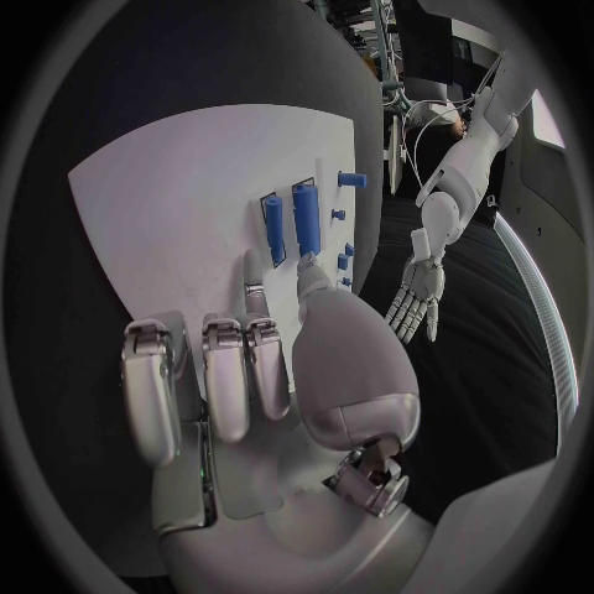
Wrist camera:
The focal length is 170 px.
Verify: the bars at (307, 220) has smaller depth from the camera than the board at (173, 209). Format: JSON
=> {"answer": false}
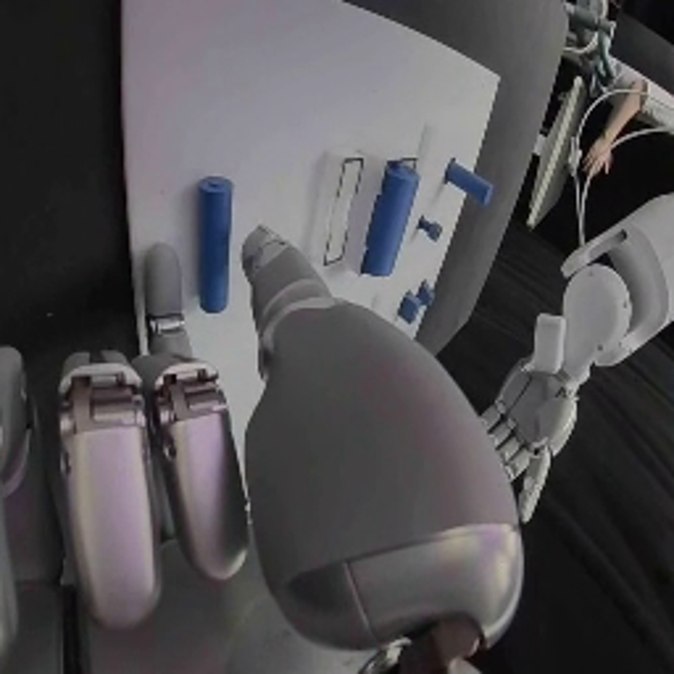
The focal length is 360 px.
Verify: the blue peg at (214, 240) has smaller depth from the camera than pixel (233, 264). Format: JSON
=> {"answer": true}
